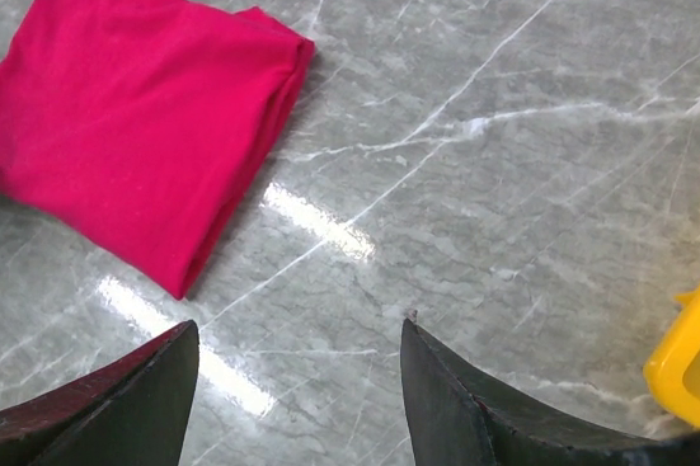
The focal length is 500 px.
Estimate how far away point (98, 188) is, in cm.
37.9
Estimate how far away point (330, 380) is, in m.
0.34
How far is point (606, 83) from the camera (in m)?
0.33
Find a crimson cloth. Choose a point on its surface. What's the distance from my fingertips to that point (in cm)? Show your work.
Where the fingertips would meet: pixel (296, 335), depth: about 14.9 cm
Crimson cloth: pixel (131, 113), depth: about 38.4 cm
Ahead = object depth - fingertip depth = 38.4 - 14.9 = 23.5 cm
Right of the fingertips: about -13.6 cm
Down from the fingertips: about -14.1 cm
Straight-line distance = sqrt(ahead^2 + right^2 + down^2) = sqrt(23.5^2 + (-13.6)^2 + (-14.1)^2) = 30.6 cm
